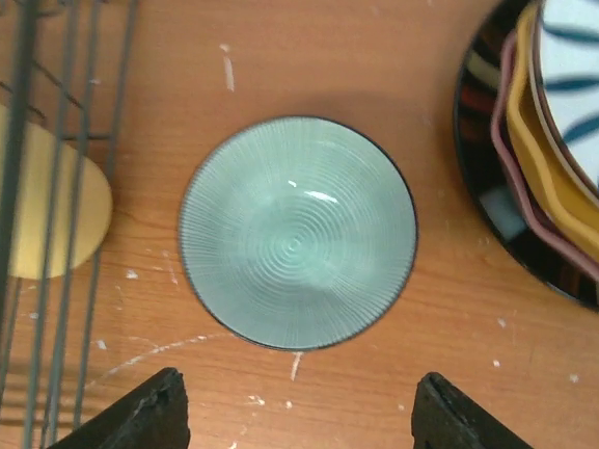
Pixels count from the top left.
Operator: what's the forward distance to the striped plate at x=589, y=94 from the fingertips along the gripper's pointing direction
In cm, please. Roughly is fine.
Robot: about 13 cm
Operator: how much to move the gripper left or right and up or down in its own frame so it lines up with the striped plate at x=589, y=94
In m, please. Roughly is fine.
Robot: right by 0.13 m / up by 0.05 m
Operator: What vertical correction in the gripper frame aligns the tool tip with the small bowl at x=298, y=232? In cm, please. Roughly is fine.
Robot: down by 3 cm
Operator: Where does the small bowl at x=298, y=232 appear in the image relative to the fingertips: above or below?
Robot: above
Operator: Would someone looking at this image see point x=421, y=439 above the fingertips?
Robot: no
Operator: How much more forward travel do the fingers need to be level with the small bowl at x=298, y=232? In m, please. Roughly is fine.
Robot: about 0.14 m
